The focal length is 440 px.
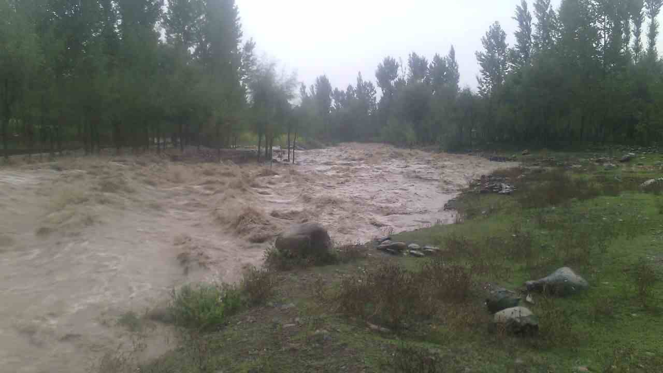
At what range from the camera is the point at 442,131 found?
6775 cm

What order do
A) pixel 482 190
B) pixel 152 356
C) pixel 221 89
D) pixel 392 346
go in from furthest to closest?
pixel 221 89, pixel 482 190, pixel 152 356, pixel 392 346

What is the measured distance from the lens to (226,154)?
41938 mm

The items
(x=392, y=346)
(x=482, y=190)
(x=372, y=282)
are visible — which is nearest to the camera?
(x=392, y=346)

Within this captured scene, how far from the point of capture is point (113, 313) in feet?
25.6

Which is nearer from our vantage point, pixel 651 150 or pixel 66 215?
pixel 66 215

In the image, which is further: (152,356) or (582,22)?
(582,22)

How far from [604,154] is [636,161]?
29.5 feet

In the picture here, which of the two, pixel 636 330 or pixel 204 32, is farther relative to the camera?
pixel 204 32

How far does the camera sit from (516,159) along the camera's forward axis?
4034cm

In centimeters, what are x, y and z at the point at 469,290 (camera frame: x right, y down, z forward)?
(224, 169, 711)

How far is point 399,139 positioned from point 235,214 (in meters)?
64.7

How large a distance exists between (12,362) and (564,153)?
138ft

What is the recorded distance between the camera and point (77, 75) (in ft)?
96.1

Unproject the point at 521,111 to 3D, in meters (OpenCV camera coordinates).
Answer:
(20.88, -8.29, 48.28)

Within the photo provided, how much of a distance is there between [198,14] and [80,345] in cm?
4180

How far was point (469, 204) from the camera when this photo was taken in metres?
17.5

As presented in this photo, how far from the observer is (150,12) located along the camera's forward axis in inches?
1523

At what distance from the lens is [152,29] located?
38781 millimetres

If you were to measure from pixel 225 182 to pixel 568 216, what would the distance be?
17638mm

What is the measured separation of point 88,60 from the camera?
30.0 m

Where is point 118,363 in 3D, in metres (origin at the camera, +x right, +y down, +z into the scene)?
(-2.88, 2.40, 5.95)

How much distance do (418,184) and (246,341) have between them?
22696 mm
